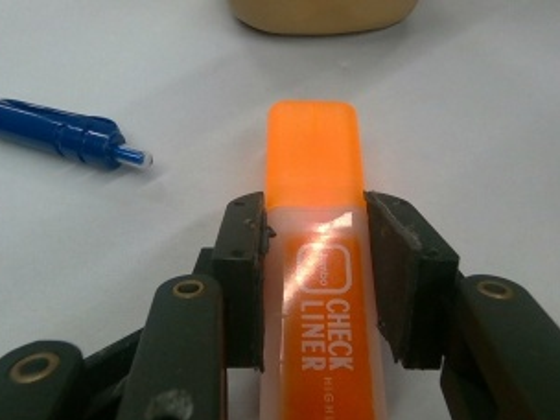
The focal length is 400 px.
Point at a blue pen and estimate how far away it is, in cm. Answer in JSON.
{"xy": [23, 124], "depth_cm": 12.2}
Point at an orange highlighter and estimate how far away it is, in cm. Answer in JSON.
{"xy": [315, 231], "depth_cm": 8.4}
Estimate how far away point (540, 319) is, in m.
0.061
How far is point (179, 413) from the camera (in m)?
0.047
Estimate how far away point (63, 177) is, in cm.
12.3
